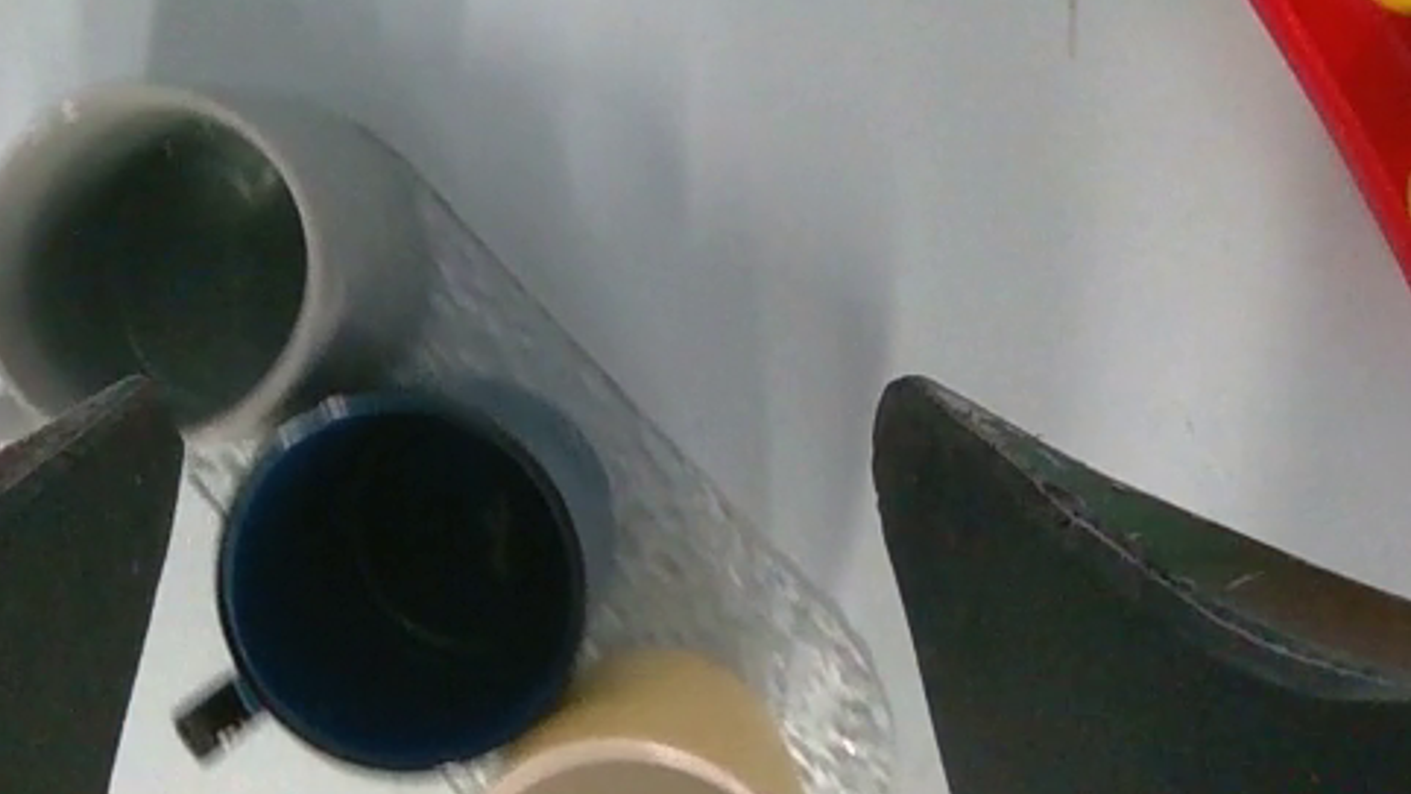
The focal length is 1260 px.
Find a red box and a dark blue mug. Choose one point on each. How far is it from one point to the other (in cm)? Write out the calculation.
Red box: pixel (1356, 48), depth ≈ 29.6 cm
Dark blue mug: pixel (417, 528), depth ≈ 36.6 cm
Gap in the image plane ≈ 26.2 cm
Depth gap = 36.6 − 29.6 = 7.0 cm
Total distance = √(gap in the image plane² + depth gap²) = √(26.2² + 7.0²) = 27.1 cm
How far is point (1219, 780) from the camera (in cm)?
7.6
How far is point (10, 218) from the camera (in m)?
0.32
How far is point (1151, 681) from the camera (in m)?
0.08
